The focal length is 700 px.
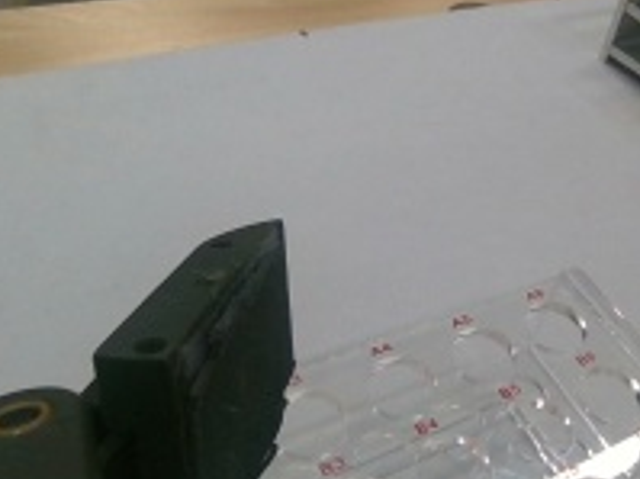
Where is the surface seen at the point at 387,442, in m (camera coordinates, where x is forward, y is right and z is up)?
(0.158, 0.016, -0.046)

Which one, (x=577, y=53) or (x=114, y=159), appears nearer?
(x=114, y=159)

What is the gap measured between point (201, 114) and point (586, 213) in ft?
0.633

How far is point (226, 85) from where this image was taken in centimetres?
37.5

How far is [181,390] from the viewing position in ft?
0.227

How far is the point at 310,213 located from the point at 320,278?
3.8cm

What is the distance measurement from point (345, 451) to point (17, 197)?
20.6 centimetres

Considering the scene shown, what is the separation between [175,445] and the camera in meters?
0.070

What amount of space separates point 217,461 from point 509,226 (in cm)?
25.8

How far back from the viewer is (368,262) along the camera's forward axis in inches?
11.52

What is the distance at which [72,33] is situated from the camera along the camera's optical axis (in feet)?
1.430

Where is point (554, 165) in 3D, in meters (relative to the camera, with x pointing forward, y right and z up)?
(0.346, 0.121, 0.038)

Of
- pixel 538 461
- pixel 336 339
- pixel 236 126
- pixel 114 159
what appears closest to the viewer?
pixel 538 461

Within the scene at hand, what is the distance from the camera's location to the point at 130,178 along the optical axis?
320 millimetres

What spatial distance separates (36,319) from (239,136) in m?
0.127

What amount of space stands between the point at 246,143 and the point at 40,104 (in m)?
0.095

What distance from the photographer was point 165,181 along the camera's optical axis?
32.0 centimetres

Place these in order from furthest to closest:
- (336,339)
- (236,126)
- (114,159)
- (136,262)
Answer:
(236,126) → (114,159) → (136,262) → (336,339)

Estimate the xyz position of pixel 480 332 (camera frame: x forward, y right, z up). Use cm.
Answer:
(18.1, 4.3, -2.5)

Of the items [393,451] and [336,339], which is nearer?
[393,451]

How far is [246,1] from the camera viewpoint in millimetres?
481

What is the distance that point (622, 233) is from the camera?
31.3cm

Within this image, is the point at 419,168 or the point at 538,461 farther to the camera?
the point at 419,168
